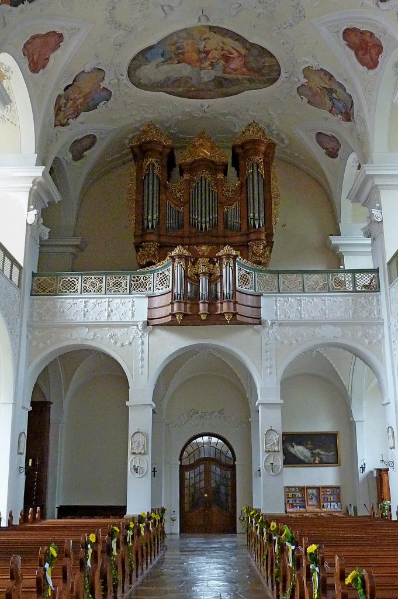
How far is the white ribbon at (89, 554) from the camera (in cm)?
731.2
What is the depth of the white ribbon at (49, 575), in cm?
614.1
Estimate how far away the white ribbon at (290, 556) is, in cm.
792.6
